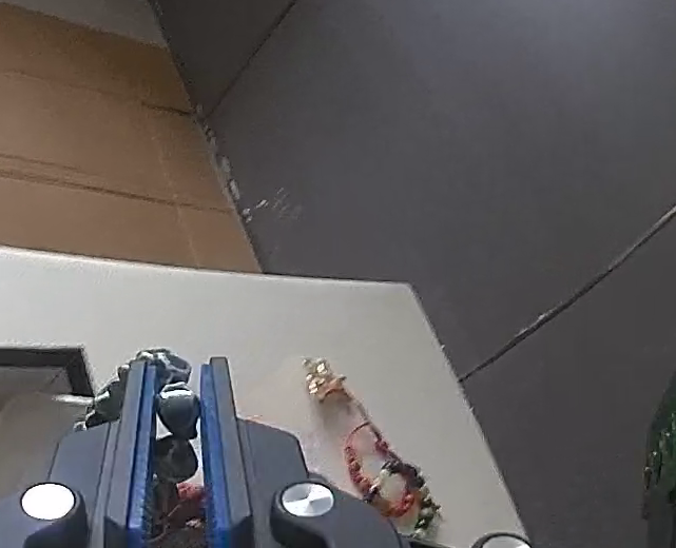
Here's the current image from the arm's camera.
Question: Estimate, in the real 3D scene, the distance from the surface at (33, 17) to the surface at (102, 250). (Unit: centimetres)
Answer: It's about 59.8 cm.

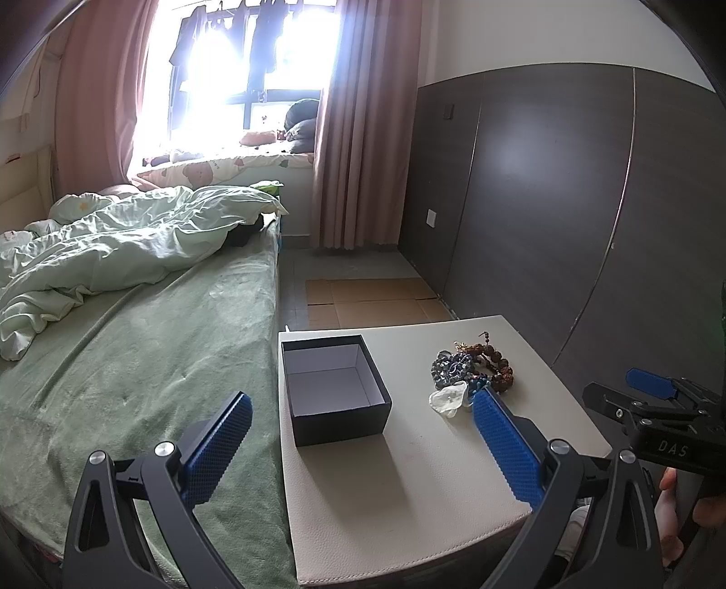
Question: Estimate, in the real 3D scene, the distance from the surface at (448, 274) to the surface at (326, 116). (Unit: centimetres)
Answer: It's about 110.5 cm.

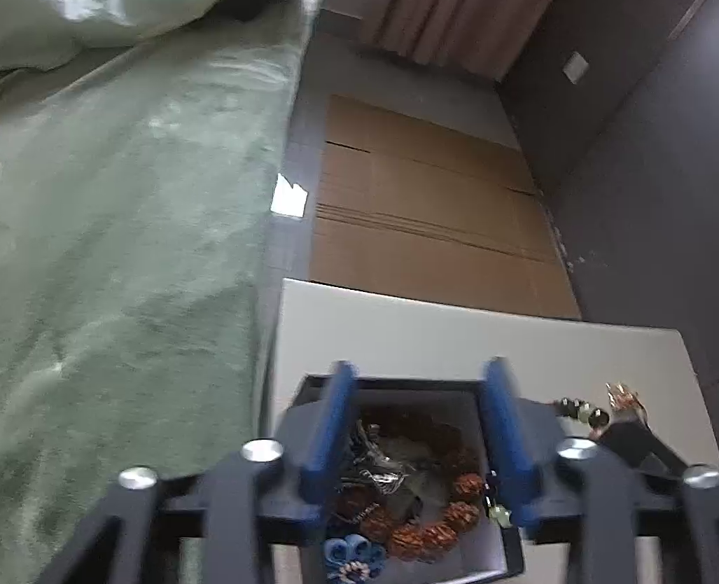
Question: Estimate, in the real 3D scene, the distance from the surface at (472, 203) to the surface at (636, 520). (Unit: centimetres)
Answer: It's about 114.2 cm.

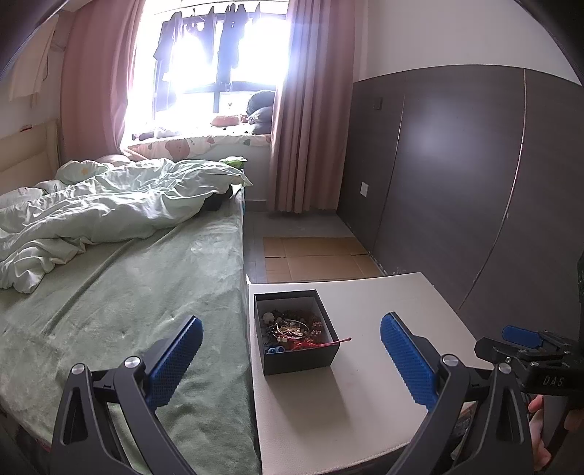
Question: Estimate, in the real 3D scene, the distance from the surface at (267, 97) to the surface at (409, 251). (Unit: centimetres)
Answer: It's about 162.0 cm.

